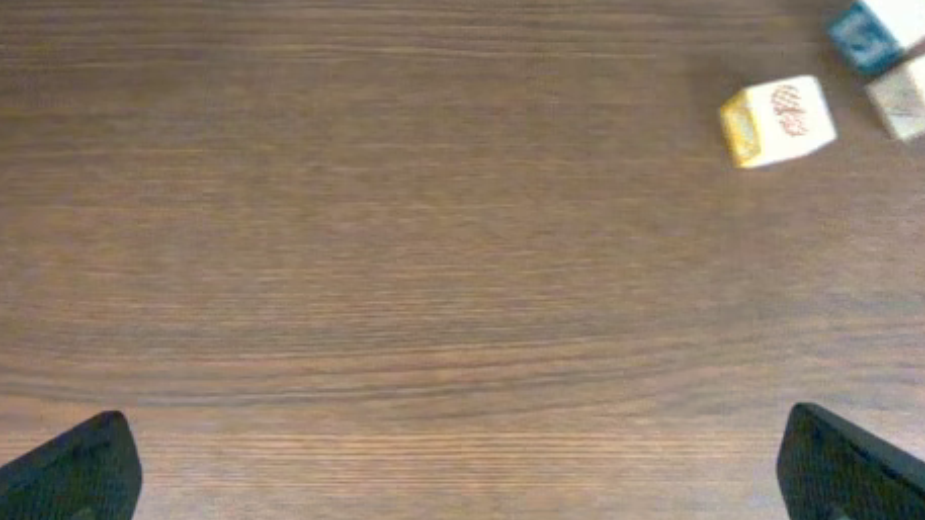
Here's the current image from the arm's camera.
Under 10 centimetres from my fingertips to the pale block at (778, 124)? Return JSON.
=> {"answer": false}
